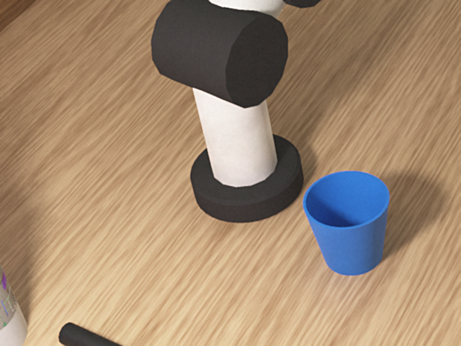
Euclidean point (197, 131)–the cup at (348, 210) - 11.3 inches.
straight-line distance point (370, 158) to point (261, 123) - 6.5 inches.
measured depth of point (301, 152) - 50.5 inches.
